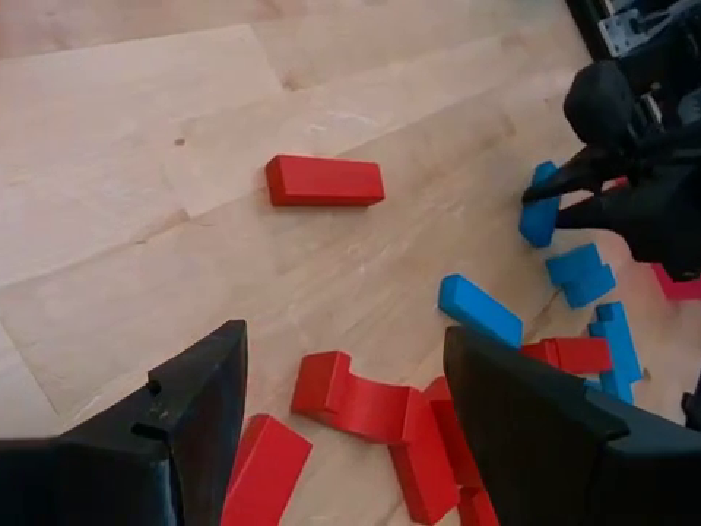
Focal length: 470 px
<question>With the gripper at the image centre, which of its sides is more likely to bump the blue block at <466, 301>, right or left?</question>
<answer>Right</answer>
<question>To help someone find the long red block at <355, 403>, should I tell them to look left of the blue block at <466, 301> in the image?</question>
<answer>Yes</answer>
